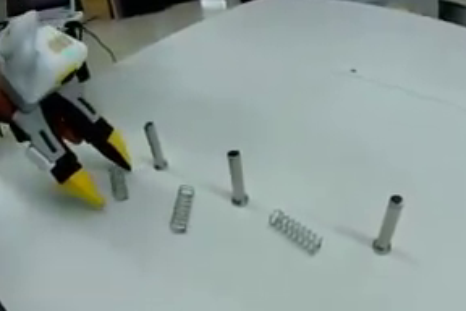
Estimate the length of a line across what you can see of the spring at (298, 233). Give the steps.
True size ~ 5.4 cm
Opposite edges: (272, 214), (320, 249)
Size in the image = sqrt((320 - 272)**2 + (249 - 214)**2) = 59 px
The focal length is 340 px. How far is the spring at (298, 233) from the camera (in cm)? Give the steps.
Distance from the camera = focal length * true size / size in the image = 340 * 5.4 / 59 = 31.1 cm
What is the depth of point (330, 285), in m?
0.26
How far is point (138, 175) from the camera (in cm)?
38.7
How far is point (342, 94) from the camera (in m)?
0.47
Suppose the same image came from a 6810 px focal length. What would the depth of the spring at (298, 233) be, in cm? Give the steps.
Distance from the camera = focal length * true size / size in the image = 6810 * 5.4 / 59 = 623.3 cm
